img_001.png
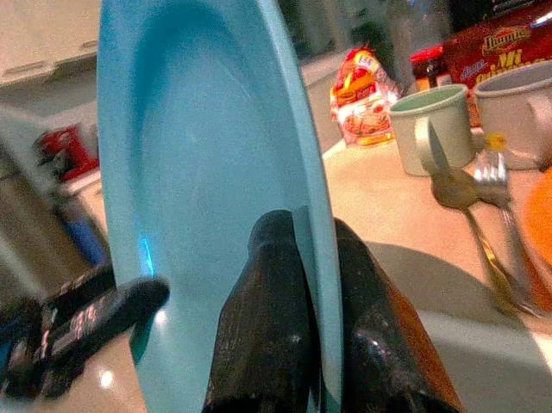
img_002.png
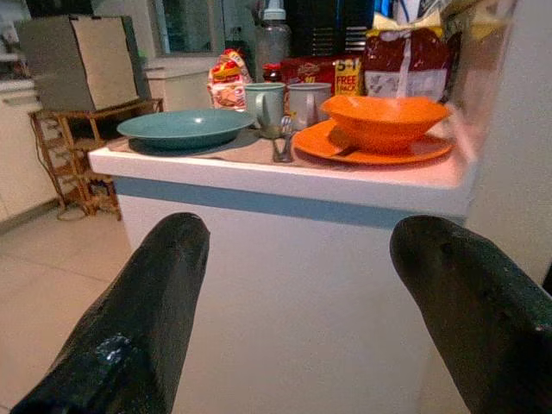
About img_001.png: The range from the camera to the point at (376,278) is 66 mm.
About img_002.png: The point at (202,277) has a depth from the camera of 100 mm.
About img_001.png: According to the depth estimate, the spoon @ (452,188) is 336 mm from the camera.
